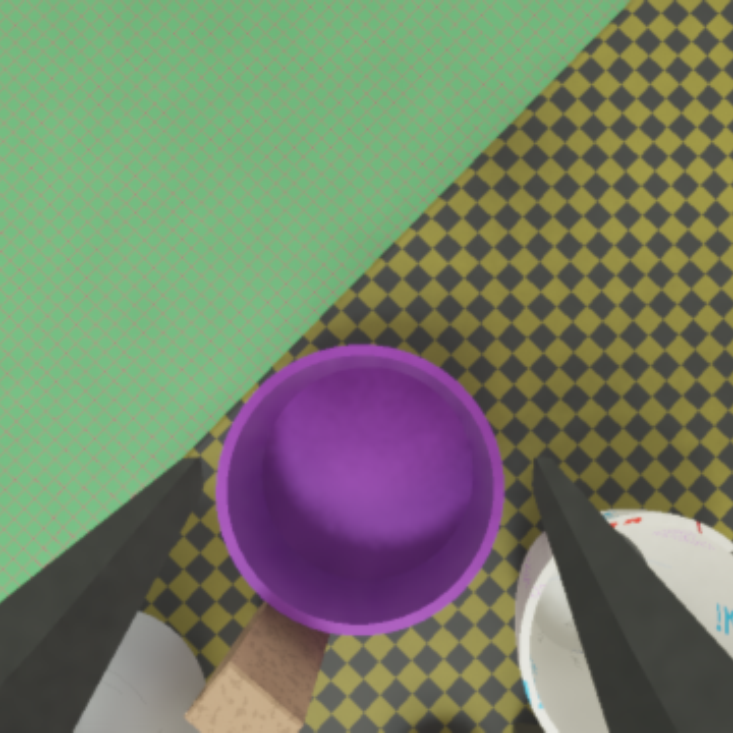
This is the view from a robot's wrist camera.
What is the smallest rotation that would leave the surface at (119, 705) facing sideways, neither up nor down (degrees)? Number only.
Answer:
3
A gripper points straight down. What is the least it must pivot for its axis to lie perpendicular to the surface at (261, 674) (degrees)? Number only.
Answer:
89
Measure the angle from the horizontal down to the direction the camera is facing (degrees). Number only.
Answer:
85
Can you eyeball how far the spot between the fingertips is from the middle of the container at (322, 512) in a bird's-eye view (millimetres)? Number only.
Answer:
10
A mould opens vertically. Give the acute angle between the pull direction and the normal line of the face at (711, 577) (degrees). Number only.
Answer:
79
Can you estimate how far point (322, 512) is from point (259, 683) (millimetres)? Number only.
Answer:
72
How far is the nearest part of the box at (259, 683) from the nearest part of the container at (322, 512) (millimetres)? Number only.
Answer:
6
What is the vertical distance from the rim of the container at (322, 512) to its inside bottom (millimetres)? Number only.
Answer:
40
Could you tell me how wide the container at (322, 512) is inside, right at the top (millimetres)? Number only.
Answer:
79
